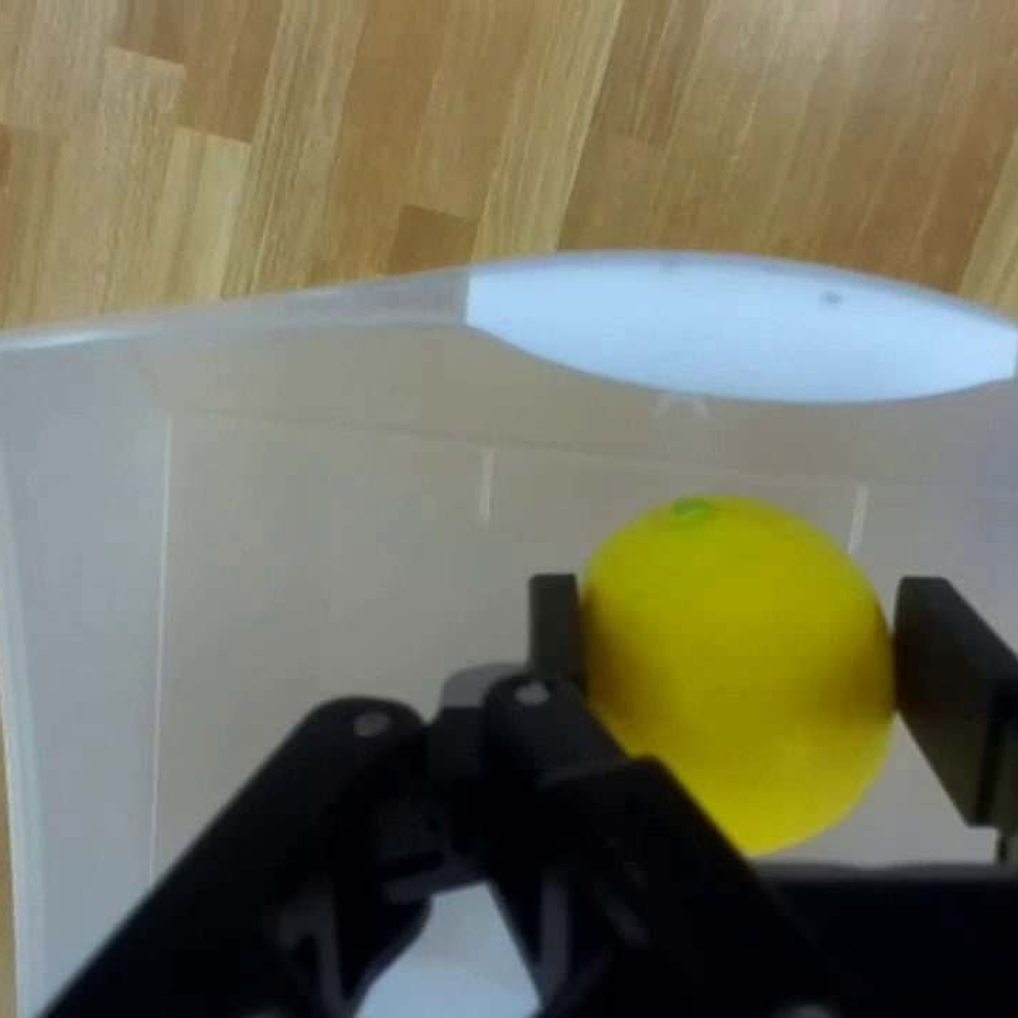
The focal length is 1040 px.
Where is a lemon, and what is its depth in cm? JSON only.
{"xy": [735, 638], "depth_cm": 15.3}
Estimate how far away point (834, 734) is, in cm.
15.4
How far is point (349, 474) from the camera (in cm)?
22.7
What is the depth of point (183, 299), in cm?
36.3
